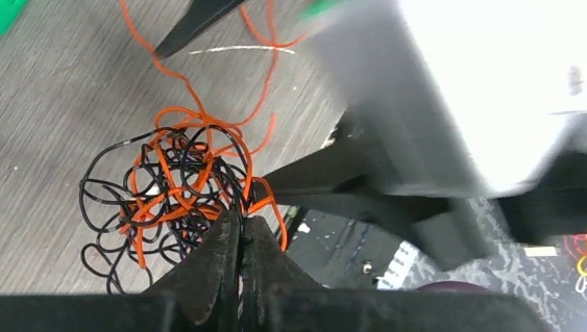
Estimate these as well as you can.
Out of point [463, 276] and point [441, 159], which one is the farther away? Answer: point [463, 276]
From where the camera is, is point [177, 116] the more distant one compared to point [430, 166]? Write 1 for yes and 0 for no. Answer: 1
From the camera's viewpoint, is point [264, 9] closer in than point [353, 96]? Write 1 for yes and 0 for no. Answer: 0
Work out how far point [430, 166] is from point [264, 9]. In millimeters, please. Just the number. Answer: 267
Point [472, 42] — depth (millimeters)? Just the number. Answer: 65
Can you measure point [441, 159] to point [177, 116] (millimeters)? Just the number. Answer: 244
